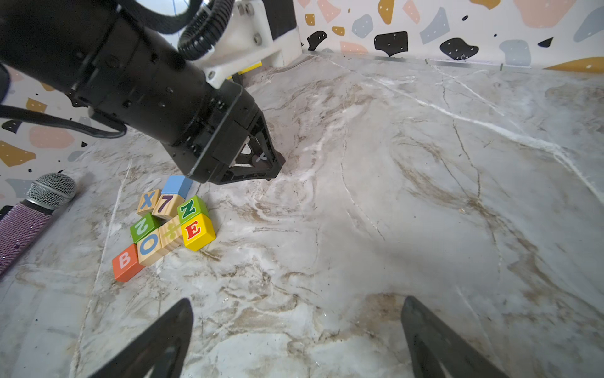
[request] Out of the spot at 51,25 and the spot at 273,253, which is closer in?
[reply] the spot at 51,25
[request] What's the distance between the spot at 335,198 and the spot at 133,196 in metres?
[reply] 0.309 meters
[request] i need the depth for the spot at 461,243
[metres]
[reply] 0.187 meters
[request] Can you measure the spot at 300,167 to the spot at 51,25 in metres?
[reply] 0.219 meters
